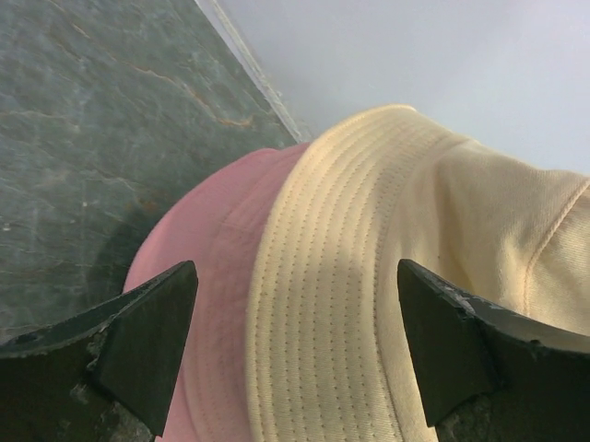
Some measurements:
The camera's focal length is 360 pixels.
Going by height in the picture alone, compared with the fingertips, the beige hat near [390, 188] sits higher.
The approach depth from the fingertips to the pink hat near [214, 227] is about 5 cm.
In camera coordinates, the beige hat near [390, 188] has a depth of 19 cm.
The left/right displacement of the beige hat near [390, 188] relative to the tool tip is 5 cm to the right.
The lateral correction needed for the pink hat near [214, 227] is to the left.
